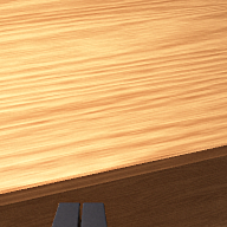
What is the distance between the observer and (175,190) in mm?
1103

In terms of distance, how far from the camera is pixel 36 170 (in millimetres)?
267

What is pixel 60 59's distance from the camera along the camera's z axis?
0.345m

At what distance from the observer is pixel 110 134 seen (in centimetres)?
29.5

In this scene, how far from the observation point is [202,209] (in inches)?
42.15

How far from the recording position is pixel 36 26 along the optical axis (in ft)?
1.220

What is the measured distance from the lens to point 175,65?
353 millimetres
